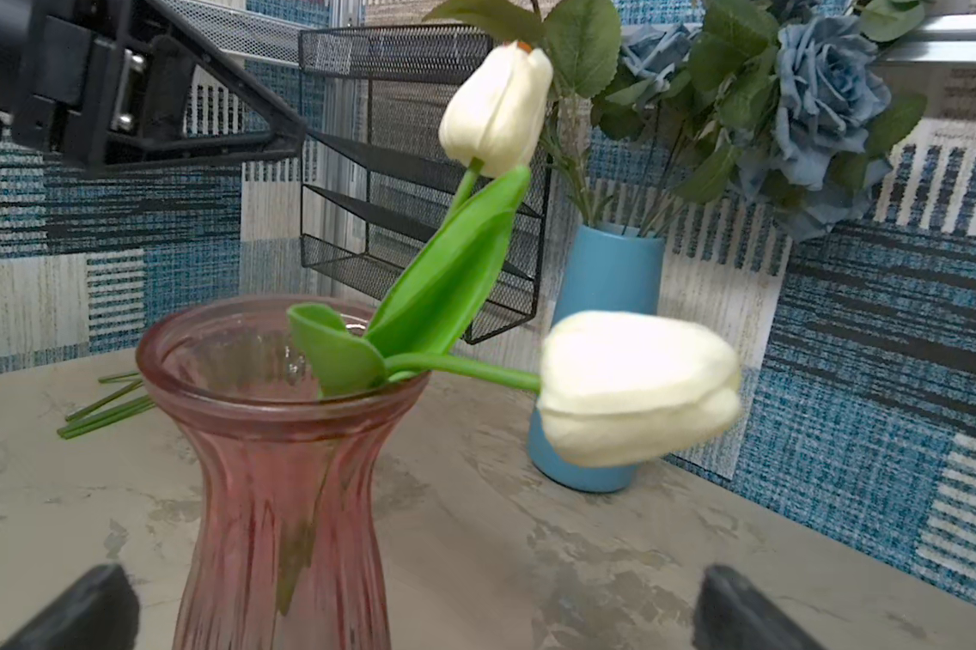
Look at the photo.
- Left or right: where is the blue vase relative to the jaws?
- Right, that's it.
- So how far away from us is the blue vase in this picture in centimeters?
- Looks like 47.5 cm.
